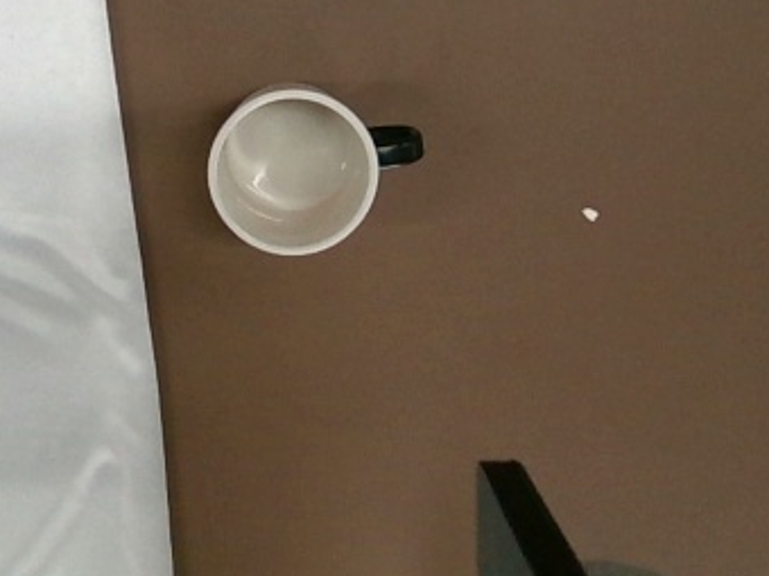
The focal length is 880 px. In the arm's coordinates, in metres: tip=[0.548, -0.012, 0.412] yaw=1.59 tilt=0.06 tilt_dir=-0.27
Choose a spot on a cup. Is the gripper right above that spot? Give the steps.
Cup: at (297, 161)
Where the gripper would land: (266, 144)
Gap right in the picture ≈ 0.020 m
Gap up in the picture ≈ -0.011 m
Picture right, in the arm's axes = (cos(yaw), sin(yaw)) = (cos(1.59), sin(1.59)) = (-0.019, 1.000)
Picture up, in the arm's axes = (-sin(yaw), cos(yaw)) = (-1.000, -0.019)
Move = gap right * picture right + gap up * picture up = 0.020 * (-0.019, 1.000) + (-0.011) * (-1.000, -0.019) = (0.011, 0.020) m
Goal = tip + move = (0.548, -0.012) + (0.011, 0.020) = (0.559, 0.008) m
Distance to move = sqrt(0.011^2 + 0.020^2) = 0.023 m
Lined up (within 0.02 m)? 0.023 >= 0.02, so no
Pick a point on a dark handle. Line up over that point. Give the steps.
Dark handle: at (396, 143)
Where the gripper would land: (266, 144)
Gap right in the picture ≈ 0.079 m
Gap up in the picture ≈ 0.005 m
Picture right, in the arm's axes = (cos(yaw), sin(yaw)) = (cos(1.59), sin(1.59)) = (-0.019, 1.000)
Picture up, in the arm's axes = (-sin(yaw), cos(yaw)) = (-1.000, -0.019)
Move = gap right * picture right + gap up * picture up = 0.079 * (-0.019, 1.000) + 0.005 * (-1.000, -0.019) = (-0.007, 0.079) m
Goal = tip + move = (0.548, -0.012) + (-0.007, 0.079) = (0.541, 0.067) m
Distance to move = sqrt((-0.007)^2 + 0.079^2) = 0.079 m
Lined up before the move (within 0.02 m)? 0.079 >= 0.02, so no
